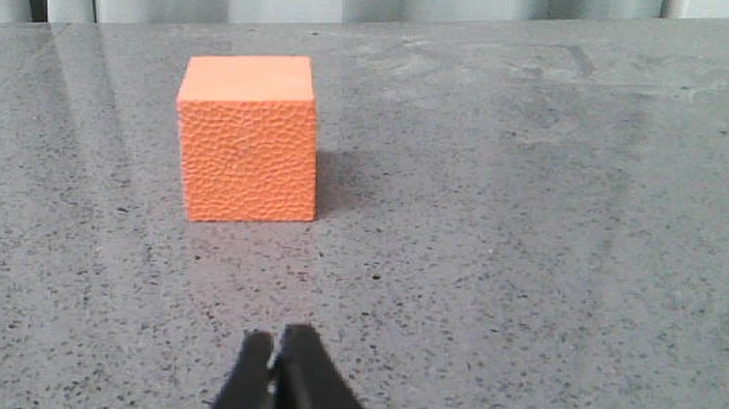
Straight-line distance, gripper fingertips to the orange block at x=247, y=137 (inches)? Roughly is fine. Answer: 7 inches.
